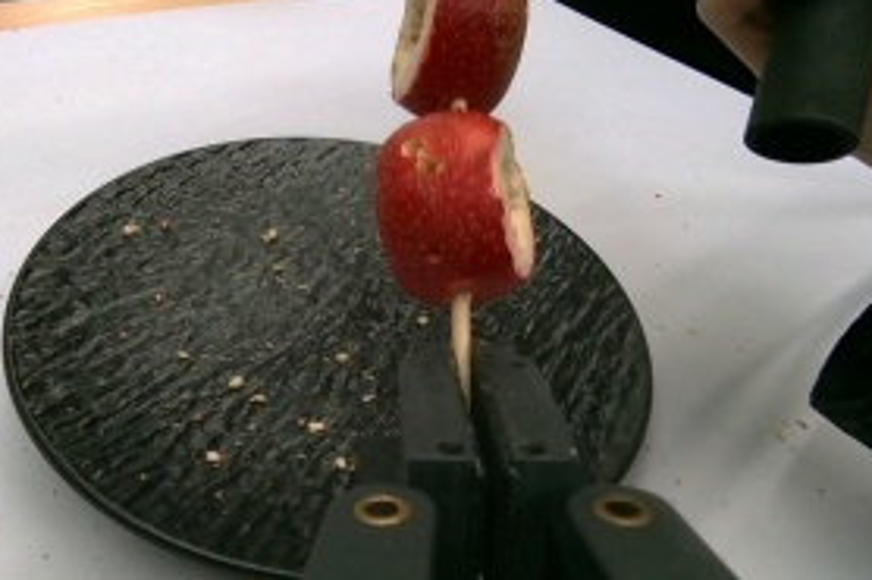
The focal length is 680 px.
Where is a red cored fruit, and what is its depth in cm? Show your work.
Location: (450, 183)
Endpoints: (441, 115), (463, 292)
Size in pixels = √((463 - 441)² + (292 - 115)²) = 178 px
Actual size ≈ 2.4 cm
Distance = focal length × actual size / size in pixels = 680 × 2.4 / 178 = 9.2 cm
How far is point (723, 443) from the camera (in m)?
0.239
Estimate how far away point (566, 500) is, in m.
0.075
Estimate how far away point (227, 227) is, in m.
0.262
